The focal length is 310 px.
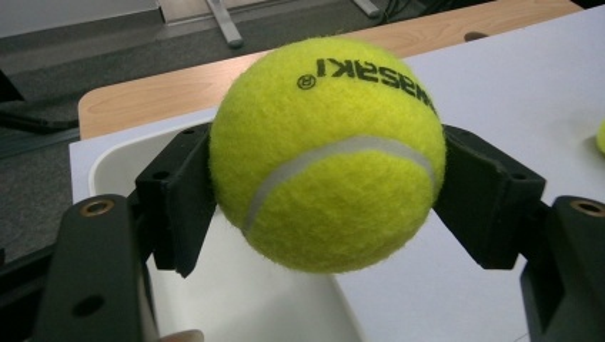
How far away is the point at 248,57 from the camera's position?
0.41 meters

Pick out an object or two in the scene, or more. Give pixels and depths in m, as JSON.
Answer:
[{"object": "tray", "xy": [236, 299], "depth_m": 0.219}, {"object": "held ball", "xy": [328, 153], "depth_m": 0.070}]

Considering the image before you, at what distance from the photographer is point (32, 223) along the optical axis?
93.9 centimetres

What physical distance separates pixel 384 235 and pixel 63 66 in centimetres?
171.6

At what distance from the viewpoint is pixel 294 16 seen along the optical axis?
67.00 inches

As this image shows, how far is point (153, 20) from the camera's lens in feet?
5.14

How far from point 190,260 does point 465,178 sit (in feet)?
0.26

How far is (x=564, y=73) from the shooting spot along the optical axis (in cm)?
40.3

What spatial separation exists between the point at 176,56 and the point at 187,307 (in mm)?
1463

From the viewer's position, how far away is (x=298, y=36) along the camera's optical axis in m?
1.59

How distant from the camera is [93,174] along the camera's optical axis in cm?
16.8

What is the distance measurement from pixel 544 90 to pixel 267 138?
447 mm

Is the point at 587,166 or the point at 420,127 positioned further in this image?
the point at 587,166

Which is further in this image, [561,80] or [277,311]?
[561,80]

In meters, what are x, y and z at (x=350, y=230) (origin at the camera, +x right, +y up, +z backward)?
(0.012, -0.014, -0.074)

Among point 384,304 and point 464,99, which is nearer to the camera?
point 384,304

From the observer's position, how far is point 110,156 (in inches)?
7.01

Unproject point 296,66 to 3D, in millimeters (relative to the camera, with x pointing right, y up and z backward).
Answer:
(-1, 26, -78)
